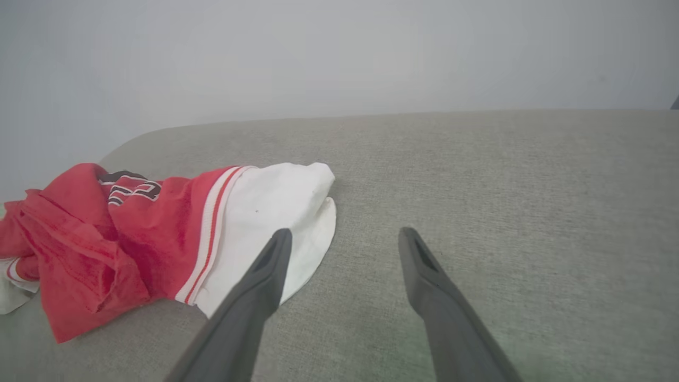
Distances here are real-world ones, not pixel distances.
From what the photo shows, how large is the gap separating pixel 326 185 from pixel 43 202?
25.3 centimetres

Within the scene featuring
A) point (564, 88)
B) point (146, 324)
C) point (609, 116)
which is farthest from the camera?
point (564, 88)

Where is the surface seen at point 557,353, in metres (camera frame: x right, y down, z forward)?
(0.111, 0.083, 0.128)

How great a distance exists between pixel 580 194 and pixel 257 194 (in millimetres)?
241

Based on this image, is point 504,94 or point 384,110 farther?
point 384,110

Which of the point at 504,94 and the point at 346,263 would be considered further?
the point at 504,94

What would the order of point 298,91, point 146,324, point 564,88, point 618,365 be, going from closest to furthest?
point 618,365 < point 146,324 < point 564,88 < point 298,91

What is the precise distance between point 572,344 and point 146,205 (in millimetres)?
301

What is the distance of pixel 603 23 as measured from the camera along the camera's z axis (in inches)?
12.39

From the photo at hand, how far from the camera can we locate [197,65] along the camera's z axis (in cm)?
55.2

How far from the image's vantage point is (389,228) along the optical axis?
202 mm

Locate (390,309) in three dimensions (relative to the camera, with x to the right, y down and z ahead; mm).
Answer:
(32, 75, 164)

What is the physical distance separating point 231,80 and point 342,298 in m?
0.537

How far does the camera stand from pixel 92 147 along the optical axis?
2.788 feet

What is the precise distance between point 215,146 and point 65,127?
785 mm

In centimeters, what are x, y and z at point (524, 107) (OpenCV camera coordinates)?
(30.0, -13.3, 41.6)

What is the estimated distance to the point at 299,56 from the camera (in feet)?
1.541

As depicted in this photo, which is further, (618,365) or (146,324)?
(146,324)

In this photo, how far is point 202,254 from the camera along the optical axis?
0.202 metres

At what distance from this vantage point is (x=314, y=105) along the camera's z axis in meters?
0.534

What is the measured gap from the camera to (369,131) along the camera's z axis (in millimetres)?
315

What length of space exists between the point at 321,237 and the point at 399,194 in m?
0.075

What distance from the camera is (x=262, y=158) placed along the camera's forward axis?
12.66 inches
